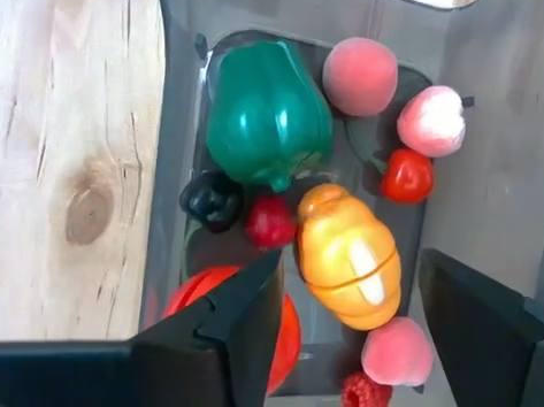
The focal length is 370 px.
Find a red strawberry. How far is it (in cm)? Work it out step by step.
Position in the image: (407, 175)
Edges: (401, 202), (417, 153)
Size in pixels = sqrt((417 - 401)^2 + (202 - 153)^2) = 52 px
Actual size: about 2.4 cm
Distance from the camera = focal length * actual size / size in pixels = 370 * 2.4 / 52 = 17.1 cm
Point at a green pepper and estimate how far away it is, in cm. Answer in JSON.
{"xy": [267, 113], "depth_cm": 13.1}
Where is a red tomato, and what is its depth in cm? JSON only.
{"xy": [286, 347], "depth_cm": 14.4}
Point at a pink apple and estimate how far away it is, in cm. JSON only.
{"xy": [430, 120], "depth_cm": 16.5}
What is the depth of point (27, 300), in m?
0.159
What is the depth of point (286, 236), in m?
0.166
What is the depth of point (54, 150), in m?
0.156
